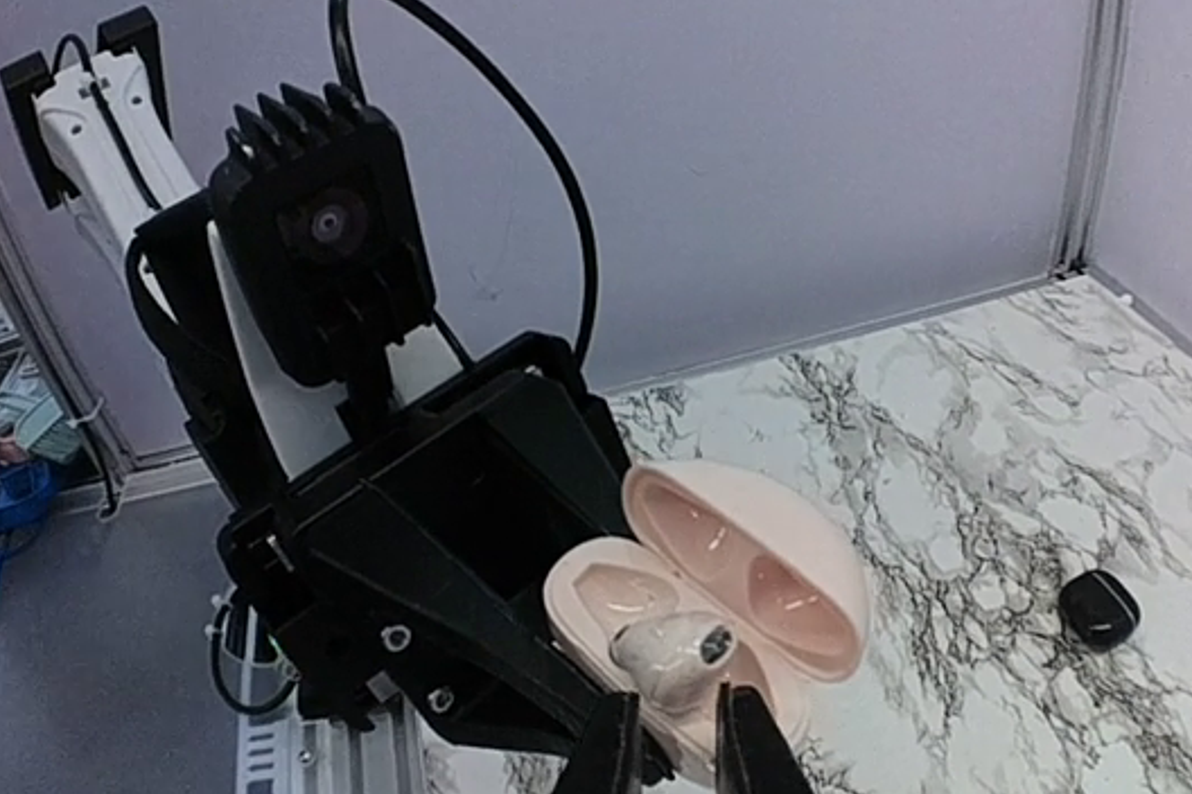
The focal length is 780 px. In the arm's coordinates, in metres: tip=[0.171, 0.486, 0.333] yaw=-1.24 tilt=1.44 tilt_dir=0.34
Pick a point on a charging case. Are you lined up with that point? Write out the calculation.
Charging case: pixel (734, 547)
Going straight down, the gripper lands at: (688, 758)
Error right in the image: about 0.009 m
Error up in the image: about 0.029 m
Image right, in the arm's axes = (cos(yaw), sin(yaw)) = (cos(-1.24), sin(-1.24)) = (0.325, -0.946)
Image up, in the arm's axes = (-sin(yaw), cos(yaw)) = (0.946, 0.325)
Move = error right * image right + error up * image up = 0.009 * (0.325, -0.946) + 0.029 * (0.946, 0.325) = (0.030, 0.001) m
Target = tip + move = (0.171, 0.486) + (0.030, 0.001) = (0.201, 0.487) m
Length of the move = sqrt(0.030^2 + 0.001^2) = 0.030 m
Lined up (within 0.02 m)? 0.030 >= 0.02, so no
